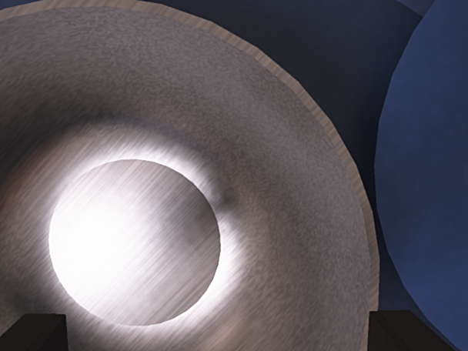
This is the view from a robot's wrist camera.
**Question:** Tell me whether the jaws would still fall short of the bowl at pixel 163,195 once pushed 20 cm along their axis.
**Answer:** no

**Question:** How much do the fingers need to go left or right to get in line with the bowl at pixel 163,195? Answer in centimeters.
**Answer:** left by 2.4 cm

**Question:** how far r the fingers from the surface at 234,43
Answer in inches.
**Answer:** 3.6 in

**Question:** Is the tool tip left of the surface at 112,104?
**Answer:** no

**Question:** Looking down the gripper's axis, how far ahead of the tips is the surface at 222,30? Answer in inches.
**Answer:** 1.0 in

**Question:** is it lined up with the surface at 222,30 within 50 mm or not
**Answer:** no

